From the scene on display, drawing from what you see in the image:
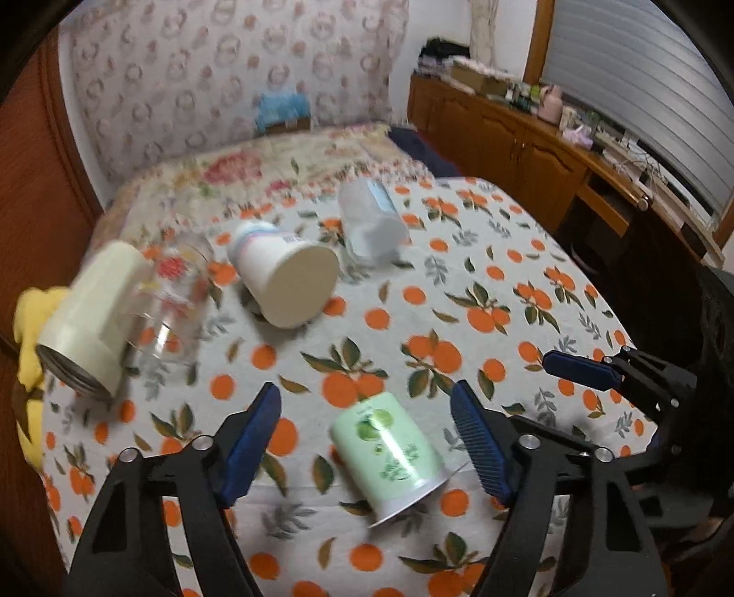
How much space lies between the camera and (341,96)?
1584 millimetres

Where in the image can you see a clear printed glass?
(172,304)

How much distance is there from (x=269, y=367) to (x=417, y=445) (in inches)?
5.02

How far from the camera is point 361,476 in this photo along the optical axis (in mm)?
126

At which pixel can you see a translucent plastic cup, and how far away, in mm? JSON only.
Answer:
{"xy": [375, 225], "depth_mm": 251}

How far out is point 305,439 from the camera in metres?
0.176

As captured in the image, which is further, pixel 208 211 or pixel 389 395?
pixel 208 211

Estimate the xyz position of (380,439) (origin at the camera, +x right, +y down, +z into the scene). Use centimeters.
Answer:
(0.7, 6.3, 13.1)

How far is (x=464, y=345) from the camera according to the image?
225 mm

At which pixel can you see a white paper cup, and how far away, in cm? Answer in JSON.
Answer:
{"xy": [286, 280], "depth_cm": 18.9}

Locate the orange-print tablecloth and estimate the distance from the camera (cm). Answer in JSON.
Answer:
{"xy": [486, 294], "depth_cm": 25.9}

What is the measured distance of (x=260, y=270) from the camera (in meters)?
0.184

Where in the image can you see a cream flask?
(92, 316)

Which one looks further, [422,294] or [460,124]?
[460,124]

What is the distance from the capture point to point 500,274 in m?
0.278

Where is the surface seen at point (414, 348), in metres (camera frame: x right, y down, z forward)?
(0.038, 0.029, 0.222)

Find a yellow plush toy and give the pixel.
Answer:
(27,321)

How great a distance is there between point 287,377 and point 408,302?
0.396 ft

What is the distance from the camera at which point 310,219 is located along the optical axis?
0.312 m

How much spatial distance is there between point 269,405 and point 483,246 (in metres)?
0.287

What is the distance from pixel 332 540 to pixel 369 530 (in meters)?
0.024

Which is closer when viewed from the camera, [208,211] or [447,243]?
[447,243]

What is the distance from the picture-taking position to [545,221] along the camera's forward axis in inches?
45.29
